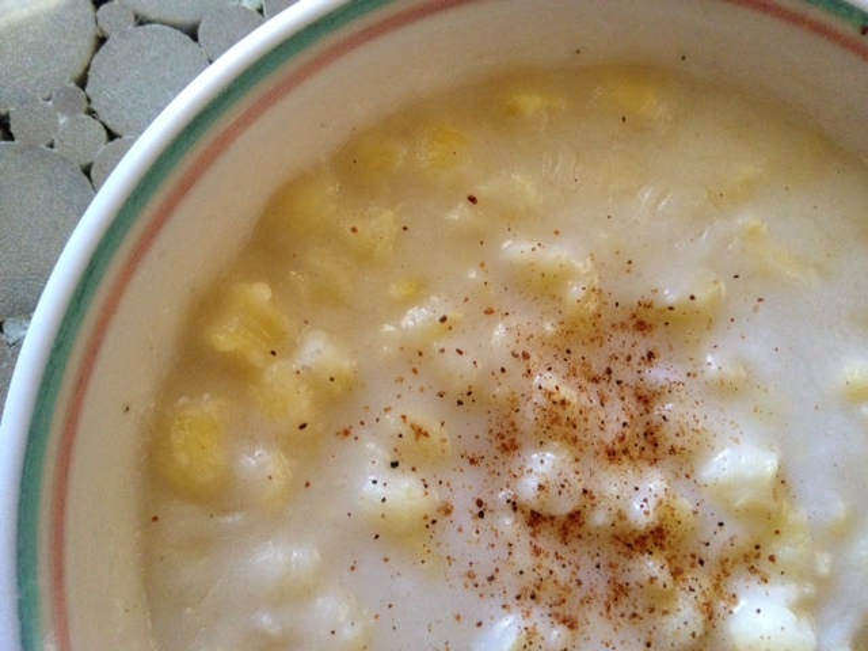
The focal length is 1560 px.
**open gripper how much for the yellow corn kernel located at column 194, row 450 in centimeters? No need to be exact.**
1 cm

**How far is the yellow corn kernel located at column 194, row 450 from me, looking through this camera in centimeters? No need to be exact.**
19 cm

